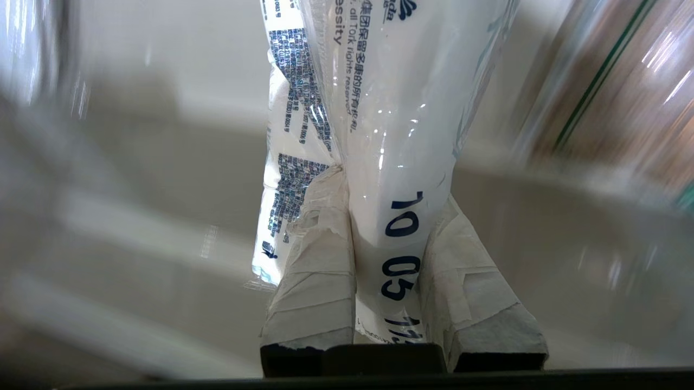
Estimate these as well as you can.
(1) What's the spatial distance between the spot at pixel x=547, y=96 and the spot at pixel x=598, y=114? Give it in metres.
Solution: About 0.035m.
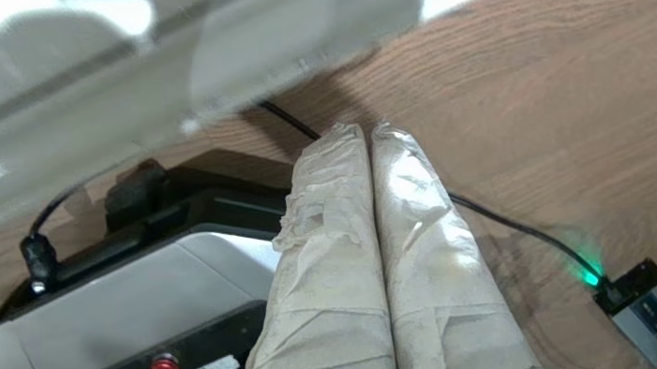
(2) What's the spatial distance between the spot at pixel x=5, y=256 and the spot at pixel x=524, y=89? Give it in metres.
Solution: About 0.710m.
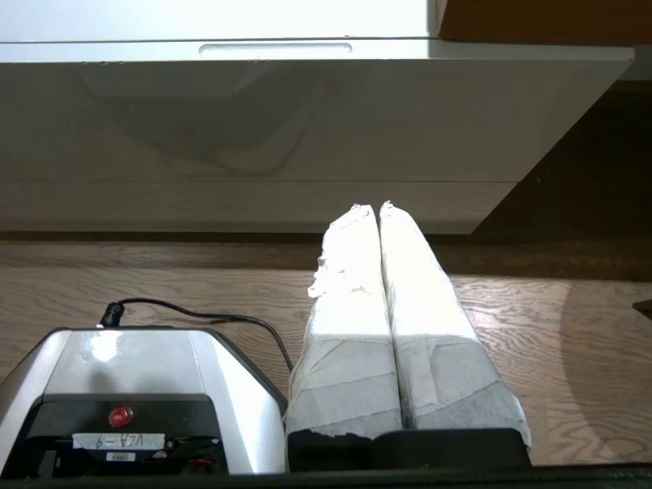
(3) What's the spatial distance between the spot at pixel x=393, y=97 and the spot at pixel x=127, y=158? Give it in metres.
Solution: About 0.340m.
